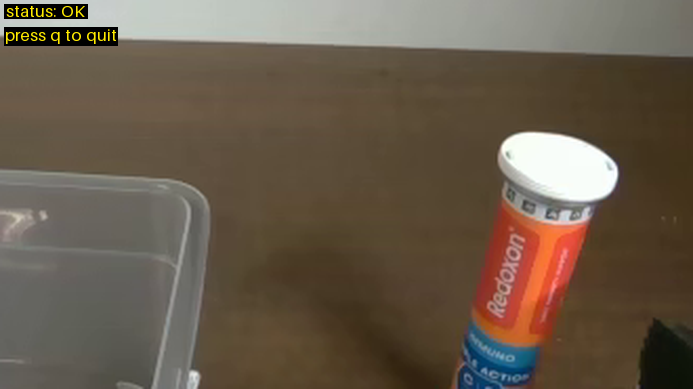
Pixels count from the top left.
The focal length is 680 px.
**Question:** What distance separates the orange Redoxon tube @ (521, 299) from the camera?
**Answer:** It's about 0.232 meters away.

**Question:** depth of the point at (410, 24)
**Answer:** 0.619 meters, roughly.

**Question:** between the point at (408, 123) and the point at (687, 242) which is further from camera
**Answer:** The more distant is the point at (408, 123).

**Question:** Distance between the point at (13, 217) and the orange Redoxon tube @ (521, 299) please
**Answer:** About 0.185 meters, straight-line.

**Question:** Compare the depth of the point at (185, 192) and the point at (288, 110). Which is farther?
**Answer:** I think the point at (288, 110).

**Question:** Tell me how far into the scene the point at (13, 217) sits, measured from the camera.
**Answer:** Approximately 0.249 meters.

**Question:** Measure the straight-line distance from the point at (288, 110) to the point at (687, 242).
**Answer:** It comes to 0.271 meters.

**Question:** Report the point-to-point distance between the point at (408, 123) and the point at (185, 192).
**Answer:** Around 0.289 meters.

